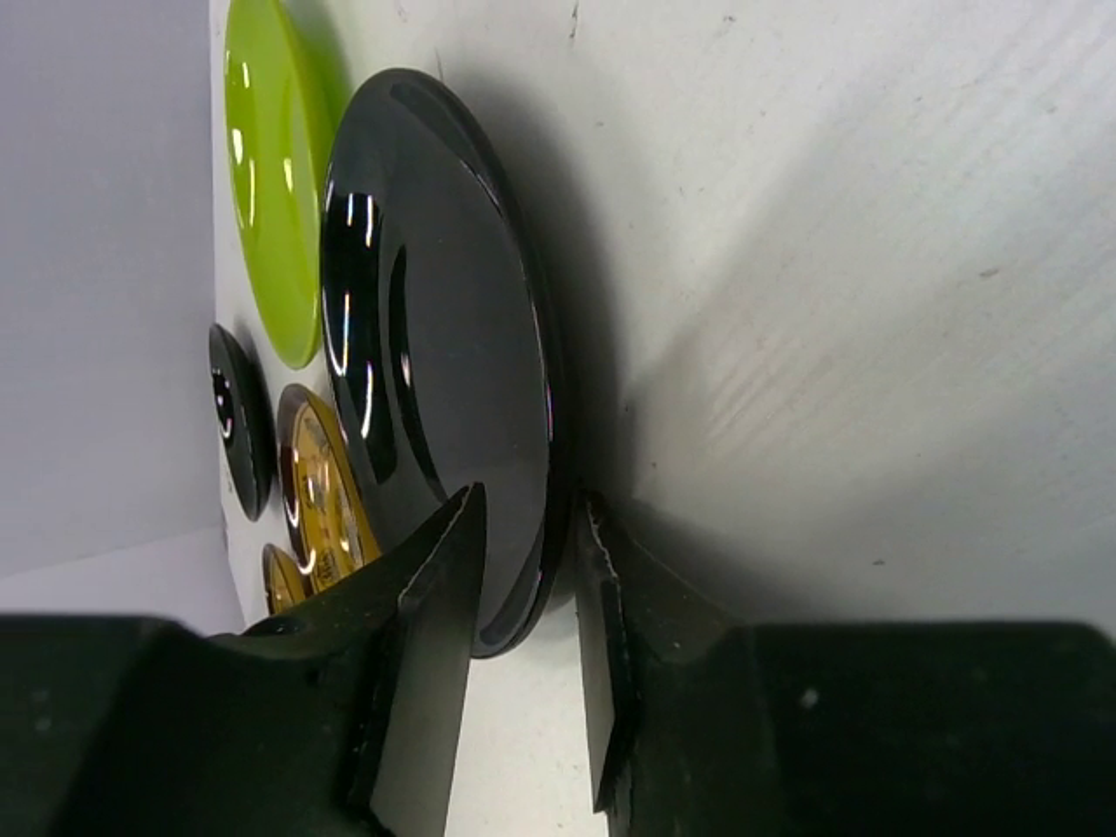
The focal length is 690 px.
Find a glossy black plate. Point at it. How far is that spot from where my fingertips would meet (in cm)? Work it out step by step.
Where the fingertips would meet: pixel (529, 505), depth: about 14.9 cm
Glossy black plate: pixel (421, 314), depth: about 19.7 cm
Ahead = object depth - fingertip depth = 19.7 - 14.9 = 4.8 cm
Right of the fingertips: about -3.3 cm
Down from the fingertips: about -4.9 cm
Distance = sqrt(ahead^2 + right^2 + down^2) = sqrt(4.8^2 + (-3.3)^2 + (-4.9)^2) = 7.6 cm
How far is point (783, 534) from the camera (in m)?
0.11
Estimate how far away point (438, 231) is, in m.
0.17
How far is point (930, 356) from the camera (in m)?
0.08
